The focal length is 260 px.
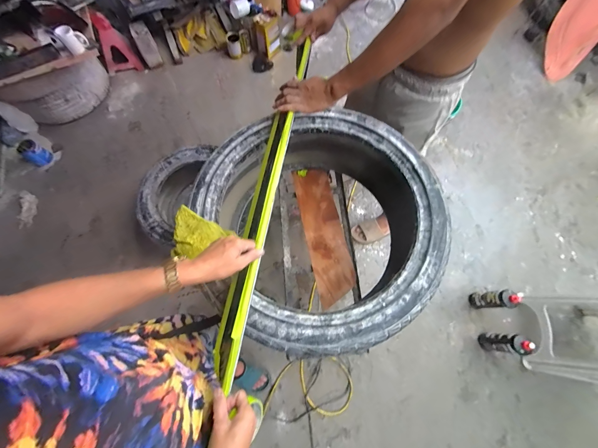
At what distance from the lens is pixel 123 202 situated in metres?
1.597

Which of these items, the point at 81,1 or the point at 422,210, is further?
the point at 81,1

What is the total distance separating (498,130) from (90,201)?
9.139 feet

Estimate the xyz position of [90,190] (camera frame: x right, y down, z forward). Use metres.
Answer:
(-1.313, -0.214, 1.620)

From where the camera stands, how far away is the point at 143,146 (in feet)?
5.832

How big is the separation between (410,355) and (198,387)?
1132 millimetres

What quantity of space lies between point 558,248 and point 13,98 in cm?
333.4

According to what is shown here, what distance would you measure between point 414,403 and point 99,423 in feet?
4.568

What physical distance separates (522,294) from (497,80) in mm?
1615

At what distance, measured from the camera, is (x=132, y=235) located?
1.521 meters

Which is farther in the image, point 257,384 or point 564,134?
point 564,134

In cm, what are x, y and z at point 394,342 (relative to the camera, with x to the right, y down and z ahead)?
(49.3, 61.5, 132.9)

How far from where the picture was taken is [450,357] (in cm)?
129.1

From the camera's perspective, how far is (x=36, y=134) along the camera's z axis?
1761mm

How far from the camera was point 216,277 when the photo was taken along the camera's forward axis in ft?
1.459

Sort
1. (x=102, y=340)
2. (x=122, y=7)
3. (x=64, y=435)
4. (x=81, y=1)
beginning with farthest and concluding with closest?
(x=122, y=7)
(x=81, y=1)
(x=102, y=340)
(x=64, y=435)

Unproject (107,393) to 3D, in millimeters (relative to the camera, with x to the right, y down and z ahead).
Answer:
(-227, 201, 305)

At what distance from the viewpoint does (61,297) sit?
335 mm

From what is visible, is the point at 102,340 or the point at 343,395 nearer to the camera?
the point at 102,340

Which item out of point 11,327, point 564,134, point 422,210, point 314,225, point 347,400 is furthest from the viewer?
point 564,134

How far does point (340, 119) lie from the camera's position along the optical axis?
2.469 ft

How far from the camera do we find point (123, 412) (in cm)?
29.7

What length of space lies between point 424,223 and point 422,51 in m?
0.427
